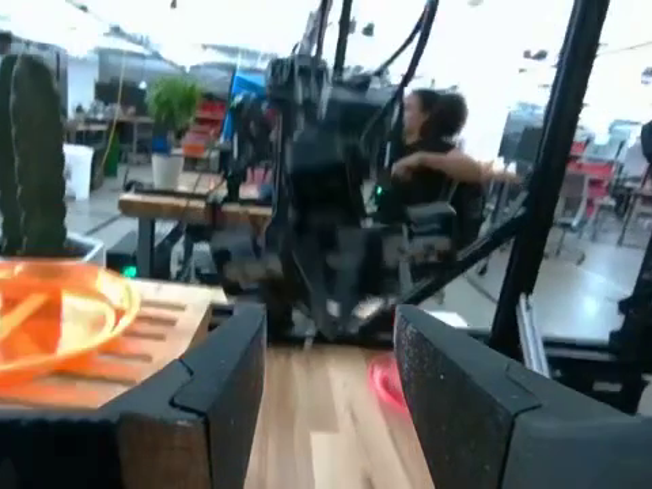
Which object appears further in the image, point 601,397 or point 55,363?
point 601,397

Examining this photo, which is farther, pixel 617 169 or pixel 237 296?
pixel 617 169

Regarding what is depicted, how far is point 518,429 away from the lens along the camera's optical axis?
0.060m

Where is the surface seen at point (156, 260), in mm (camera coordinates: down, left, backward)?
(66, 715, -1810)

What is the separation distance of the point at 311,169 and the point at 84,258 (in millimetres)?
316

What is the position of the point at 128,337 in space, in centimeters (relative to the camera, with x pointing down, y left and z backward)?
(5.9, 12.6, -27.1)

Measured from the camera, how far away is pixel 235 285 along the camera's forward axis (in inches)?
14.58

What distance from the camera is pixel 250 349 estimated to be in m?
0.080

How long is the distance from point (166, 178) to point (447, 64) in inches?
139.50

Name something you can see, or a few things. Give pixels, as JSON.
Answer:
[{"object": "person", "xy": [436, 136]}]

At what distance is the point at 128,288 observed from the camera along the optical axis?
29.8 centimetres

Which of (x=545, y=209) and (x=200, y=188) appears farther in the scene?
(x=200, y=188)

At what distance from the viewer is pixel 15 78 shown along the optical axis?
0.413 m

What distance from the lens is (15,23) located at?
4.398 m

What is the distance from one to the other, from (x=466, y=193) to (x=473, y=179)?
6.9 centimetres

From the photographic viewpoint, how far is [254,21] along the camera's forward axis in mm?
4540

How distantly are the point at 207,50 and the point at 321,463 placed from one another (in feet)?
16.245

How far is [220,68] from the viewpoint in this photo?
15.368ft
